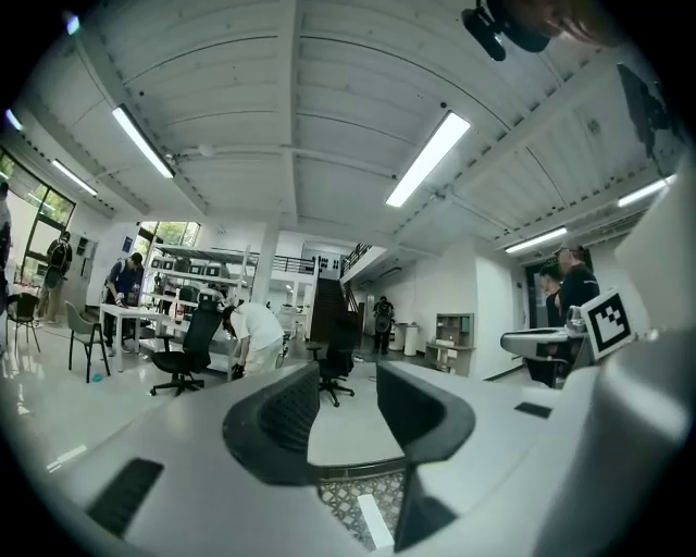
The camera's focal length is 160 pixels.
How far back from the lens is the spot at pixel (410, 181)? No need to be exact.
142 cm
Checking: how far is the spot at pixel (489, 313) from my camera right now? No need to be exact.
247 cm
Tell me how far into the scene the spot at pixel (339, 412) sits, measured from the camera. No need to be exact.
160 cm
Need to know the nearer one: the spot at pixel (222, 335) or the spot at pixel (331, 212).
The spot at pixel (222, 335)
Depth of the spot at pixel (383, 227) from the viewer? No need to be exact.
314 cm
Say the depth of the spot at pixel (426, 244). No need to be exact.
338 cm
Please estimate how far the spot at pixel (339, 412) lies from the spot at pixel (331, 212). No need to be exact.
301 cm
